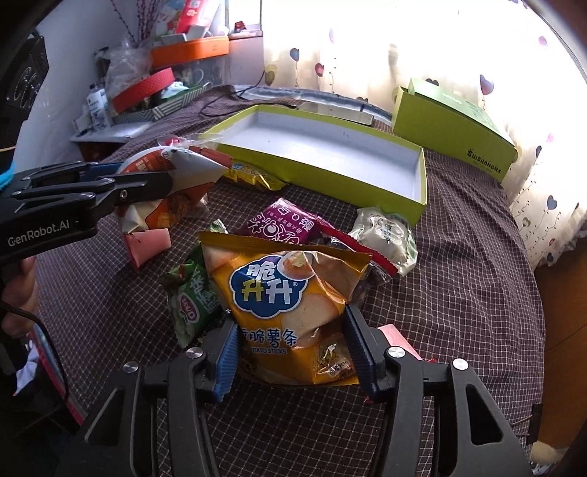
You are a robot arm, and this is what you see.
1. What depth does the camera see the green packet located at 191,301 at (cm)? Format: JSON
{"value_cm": 12.8}
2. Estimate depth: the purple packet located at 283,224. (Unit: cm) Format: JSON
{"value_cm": 16.2}
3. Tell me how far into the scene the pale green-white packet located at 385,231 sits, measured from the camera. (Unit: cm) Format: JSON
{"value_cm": 17.5}
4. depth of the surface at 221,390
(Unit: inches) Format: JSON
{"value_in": 2.6}
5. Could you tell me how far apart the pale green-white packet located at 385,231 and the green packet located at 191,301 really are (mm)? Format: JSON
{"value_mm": 155}
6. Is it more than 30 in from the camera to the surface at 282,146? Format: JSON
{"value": false}
